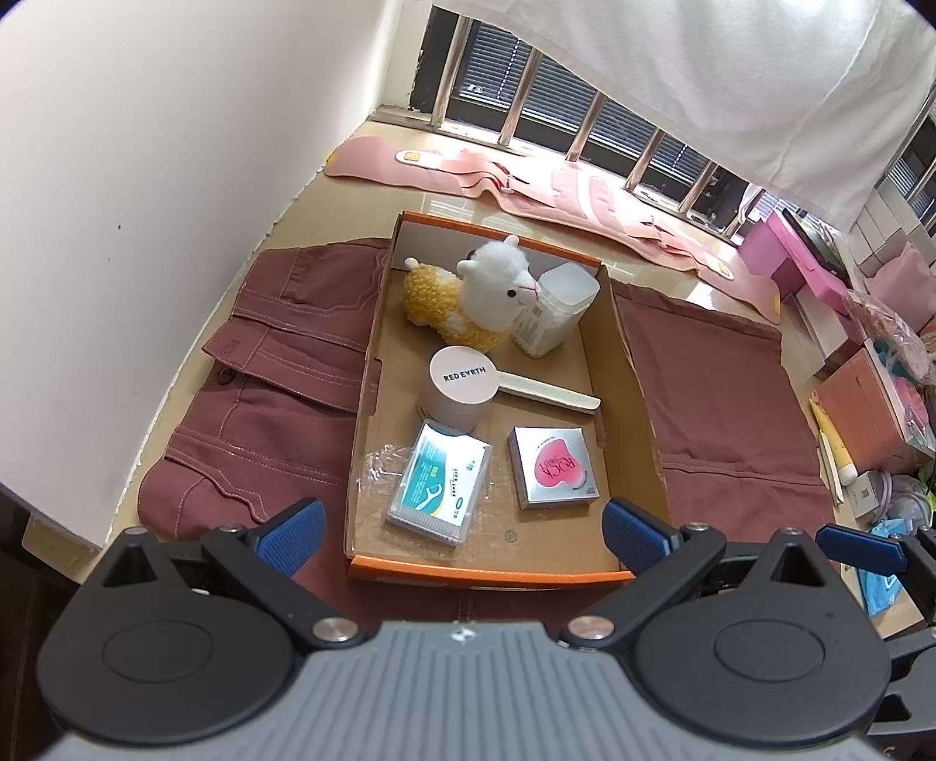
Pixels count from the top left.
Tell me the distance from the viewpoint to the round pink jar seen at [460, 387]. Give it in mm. 324 millimeters
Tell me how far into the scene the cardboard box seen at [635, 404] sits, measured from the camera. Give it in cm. 35.6 centimeters
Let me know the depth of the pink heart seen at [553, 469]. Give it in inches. 13.6 inches
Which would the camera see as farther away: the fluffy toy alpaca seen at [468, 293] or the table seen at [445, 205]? The table
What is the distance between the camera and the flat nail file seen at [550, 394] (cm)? 39.5 centimeters
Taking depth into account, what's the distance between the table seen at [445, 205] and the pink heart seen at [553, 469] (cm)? 40.0 centimeters
